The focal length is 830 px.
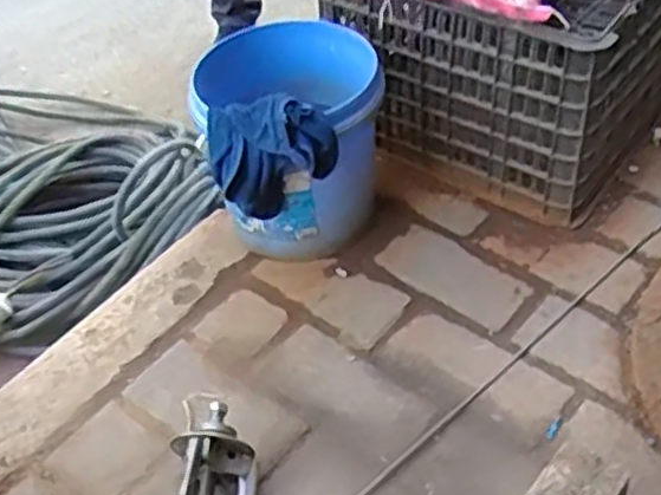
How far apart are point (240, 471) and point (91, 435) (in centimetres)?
22.4

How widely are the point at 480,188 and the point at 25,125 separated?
112.2cm

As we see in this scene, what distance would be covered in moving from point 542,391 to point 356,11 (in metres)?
0.644

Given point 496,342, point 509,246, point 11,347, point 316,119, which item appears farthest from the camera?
point 11,347

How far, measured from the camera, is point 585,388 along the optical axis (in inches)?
42.49

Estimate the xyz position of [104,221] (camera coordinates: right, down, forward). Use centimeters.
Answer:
(-38.8, -4.5, 142.6)

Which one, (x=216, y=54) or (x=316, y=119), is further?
(x=216, y=54)

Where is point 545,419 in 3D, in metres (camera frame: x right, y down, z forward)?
(0.270, 0.216, 1.048)

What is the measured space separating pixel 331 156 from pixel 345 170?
0.088m

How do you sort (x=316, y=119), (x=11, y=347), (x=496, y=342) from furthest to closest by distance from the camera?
(x=11, y=347) > (x=496, y=342) > (x=316, y=119)

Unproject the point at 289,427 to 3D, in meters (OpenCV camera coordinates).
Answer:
(-0.052, 0.227, 1.053)

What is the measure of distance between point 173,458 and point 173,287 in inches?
12.72

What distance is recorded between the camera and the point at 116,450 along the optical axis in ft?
3.458

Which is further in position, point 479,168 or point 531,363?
point 479,168

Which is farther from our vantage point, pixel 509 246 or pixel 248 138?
pixel 509 246

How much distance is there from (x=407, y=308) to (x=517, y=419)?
22.7 centimetres

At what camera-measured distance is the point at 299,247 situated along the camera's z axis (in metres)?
1.239

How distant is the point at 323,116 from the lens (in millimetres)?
1050

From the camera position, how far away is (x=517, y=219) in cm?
130.9

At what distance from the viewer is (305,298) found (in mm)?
1214

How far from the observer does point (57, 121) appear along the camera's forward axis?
1943 millimetres

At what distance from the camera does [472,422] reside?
3.434 ft

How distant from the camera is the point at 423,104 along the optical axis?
1329 millimetres
